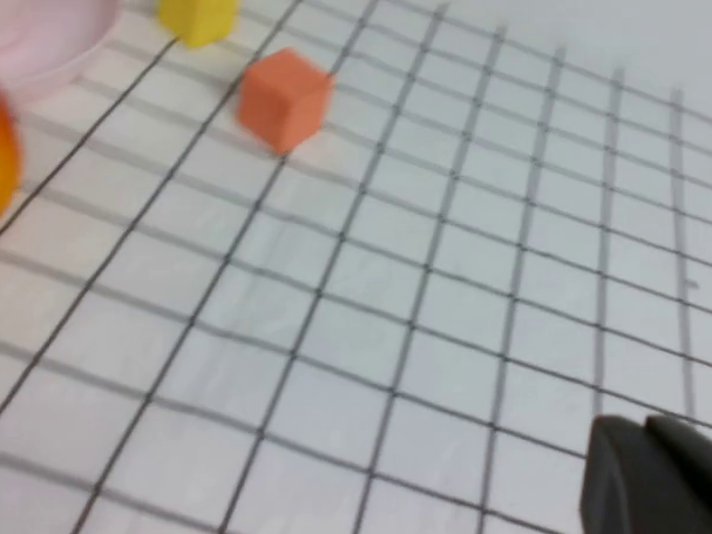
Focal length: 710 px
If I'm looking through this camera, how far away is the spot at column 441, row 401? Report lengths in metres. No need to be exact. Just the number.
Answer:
0.31
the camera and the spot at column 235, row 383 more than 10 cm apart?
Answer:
yes
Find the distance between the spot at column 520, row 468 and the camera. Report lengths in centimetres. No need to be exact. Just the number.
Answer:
30
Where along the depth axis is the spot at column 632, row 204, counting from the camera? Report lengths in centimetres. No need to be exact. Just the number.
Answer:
43
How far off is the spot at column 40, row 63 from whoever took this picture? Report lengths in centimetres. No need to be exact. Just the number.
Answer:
36
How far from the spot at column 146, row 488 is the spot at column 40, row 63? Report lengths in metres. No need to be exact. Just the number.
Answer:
0.23
